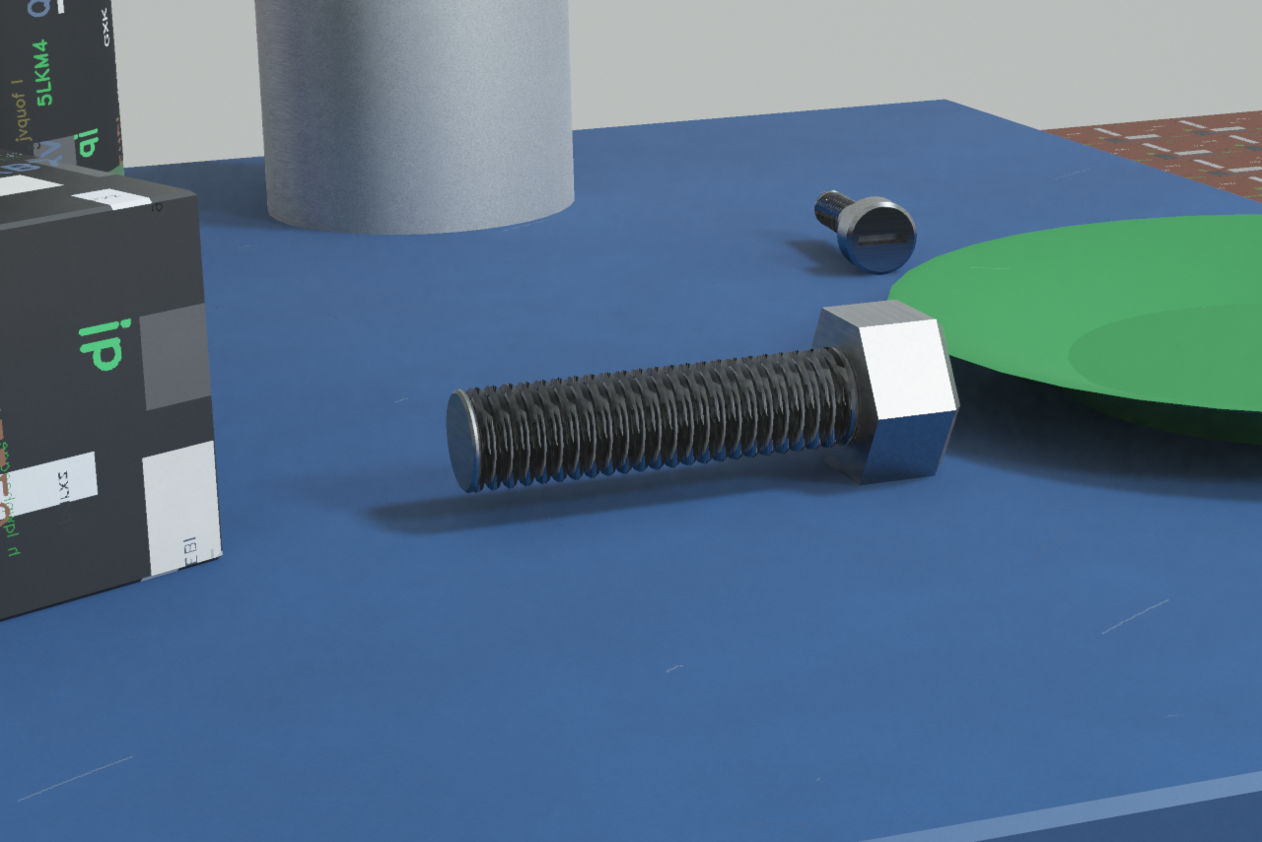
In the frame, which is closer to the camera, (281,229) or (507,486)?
(507,486)

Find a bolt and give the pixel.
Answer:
(869, 231)

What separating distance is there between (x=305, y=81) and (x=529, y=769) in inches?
15.59

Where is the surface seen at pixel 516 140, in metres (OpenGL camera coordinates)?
(-0.032, 0.079, -0.755)

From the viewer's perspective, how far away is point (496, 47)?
2.441ft

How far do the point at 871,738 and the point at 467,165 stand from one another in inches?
14.99

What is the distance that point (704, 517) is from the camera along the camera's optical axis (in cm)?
49.9

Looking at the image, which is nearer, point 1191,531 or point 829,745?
point 829,745

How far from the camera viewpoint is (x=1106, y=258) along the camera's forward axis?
2.107 ft

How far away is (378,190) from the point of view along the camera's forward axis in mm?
748

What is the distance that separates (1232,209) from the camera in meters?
0.76

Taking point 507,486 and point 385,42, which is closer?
point 507,486

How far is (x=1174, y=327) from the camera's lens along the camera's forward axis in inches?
24.05

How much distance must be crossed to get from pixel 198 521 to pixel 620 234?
28.6 cm

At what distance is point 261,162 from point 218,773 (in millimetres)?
498

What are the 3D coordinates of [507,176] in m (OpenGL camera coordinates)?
(-0.035, 0.069, -0.755)

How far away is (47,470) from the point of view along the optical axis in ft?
1.49

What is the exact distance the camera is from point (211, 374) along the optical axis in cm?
60.8
